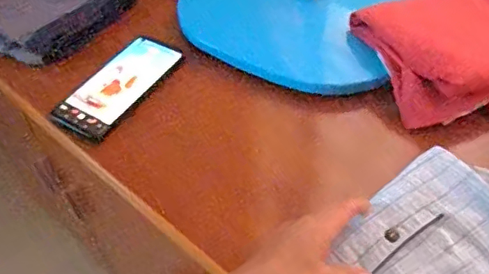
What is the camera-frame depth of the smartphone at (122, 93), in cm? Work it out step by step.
Edge pixels: (159, 42), (71, 131)
True size across the view ≈ 14.5 cm
Size in the image = √((159 - 71)² + (131 - 42)²) = 125 px
Focal length ≈ 510 px
Distance from the camera = focal length × true size / size in the image = 510 × 14.5 / 125 = 59.2 cm
